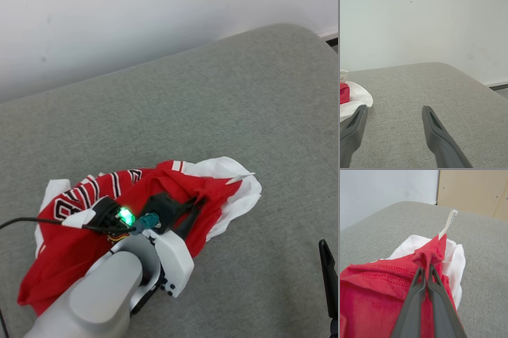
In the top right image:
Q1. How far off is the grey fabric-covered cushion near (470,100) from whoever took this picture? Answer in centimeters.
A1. 31.1 cm.

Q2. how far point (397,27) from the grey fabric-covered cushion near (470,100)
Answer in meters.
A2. I'd say 0.433 m.

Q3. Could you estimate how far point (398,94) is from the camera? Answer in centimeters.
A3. I'd say 29.7 cm.

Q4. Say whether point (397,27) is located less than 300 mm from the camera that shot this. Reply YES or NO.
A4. NO

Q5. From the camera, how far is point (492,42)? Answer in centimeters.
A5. Maybe 83.6 cm.

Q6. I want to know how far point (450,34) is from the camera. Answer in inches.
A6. The camera is 27.6 in from point (450,34).

